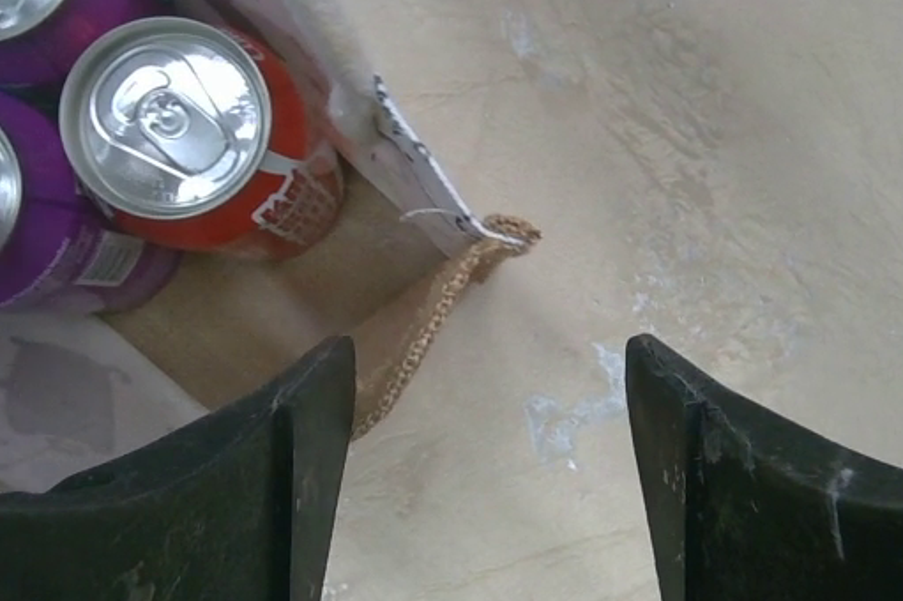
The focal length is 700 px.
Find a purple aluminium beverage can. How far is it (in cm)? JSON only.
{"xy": [57, 257], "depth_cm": 19.1}
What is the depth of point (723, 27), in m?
0.319
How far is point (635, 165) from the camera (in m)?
0.312
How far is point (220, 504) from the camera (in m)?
0.075
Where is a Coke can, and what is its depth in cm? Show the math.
Location: (188, 133)
Edge pixels: (177, 246), (231, 31)
Size in the image = sqrt((231 - 177)^2 + (246 - 31)^2) = 222 px
Real size: about 6.0 cm
Distance = focal length * real size / size in the image = 700 * 6.0 / 222 = 18.9 cm
